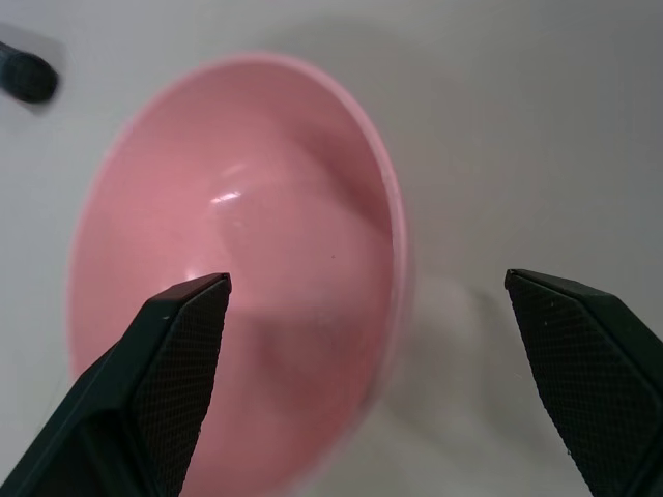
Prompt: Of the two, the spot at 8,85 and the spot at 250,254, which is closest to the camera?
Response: the spot at 250,254

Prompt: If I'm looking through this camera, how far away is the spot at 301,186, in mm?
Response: 170mm

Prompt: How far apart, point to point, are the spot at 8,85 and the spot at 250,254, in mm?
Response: 305mm

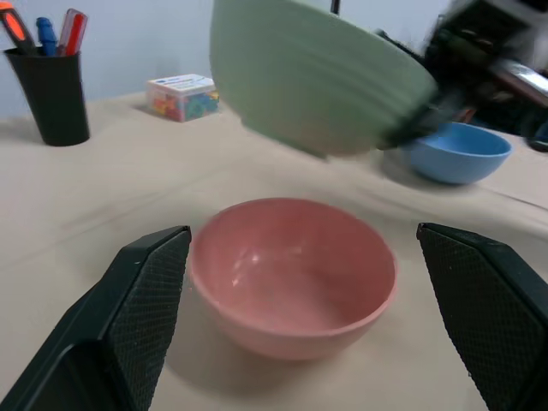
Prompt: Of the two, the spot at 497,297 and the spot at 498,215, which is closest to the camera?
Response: the spot at 497,297

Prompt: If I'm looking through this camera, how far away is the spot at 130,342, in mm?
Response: 62mm

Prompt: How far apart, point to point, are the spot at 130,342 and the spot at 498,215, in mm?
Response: 432mm

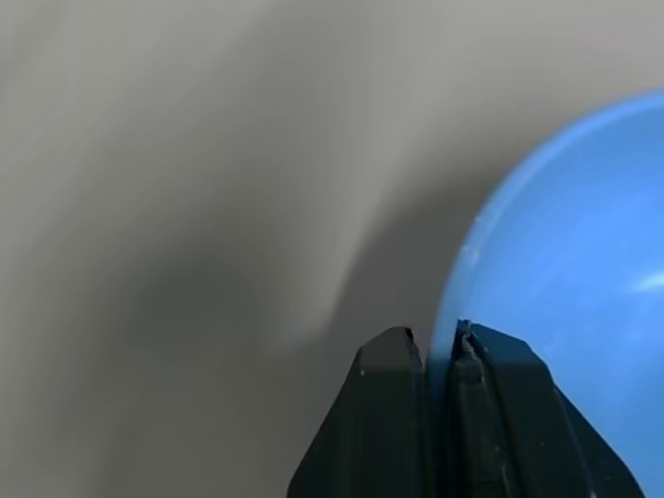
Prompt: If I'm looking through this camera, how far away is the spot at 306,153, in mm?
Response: 169mm

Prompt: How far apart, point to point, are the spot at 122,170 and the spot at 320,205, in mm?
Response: 49mm

